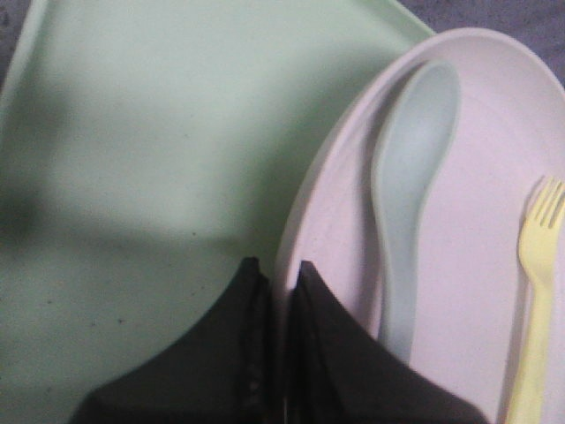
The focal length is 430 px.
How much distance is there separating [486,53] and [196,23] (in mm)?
115

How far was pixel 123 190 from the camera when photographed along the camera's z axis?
0.126 meters

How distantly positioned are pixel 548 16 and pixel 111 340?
0.416 meters

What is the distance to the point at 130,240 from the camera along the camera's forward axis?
0.413 ft

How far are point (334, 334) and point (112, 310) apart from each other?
2.71 inches

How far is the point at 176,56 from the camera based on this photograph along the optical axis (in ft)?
0.466

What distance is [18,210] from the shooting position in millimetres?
109

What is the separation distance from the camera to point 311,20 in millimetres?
181

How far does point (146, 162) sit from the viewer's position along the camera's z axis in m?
0.132

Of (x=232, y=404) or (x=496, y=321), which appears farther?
(x=496, y=321)

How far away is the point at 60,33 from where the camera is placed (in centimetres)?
11.9

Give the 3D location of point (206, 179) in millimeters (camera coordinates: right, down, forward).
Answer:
(-25, -4, 143)

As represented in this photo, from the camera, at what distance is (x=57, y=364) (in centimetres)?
11.1

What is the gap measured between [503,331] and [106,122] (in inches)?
8.03

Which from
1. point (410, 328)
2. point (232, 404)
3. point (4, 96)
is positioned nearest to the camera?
point (232, 404)

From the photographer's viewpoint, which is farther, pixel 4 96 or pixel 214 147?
pixel 214 147

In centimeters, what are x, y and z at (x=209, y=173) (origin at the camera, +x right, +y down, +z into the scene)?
(-2.4, -0.6, 14.4)

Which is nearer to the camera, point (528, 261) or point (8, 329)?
point (8, 329)

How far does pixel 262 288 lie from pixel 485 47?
133mm

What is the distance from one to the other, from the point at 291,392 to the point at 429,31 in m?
0.194

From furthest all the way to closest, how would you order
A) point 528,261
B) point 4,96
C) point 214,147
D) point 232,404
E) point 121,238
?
point 528,261, point 214,147, point 121,238, point 4,96, point 232,404

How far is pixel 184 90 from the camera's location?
142 mm

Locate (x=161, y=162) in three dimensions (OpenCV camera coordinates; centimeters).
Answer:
(-3.8, -0.9, 13.4)
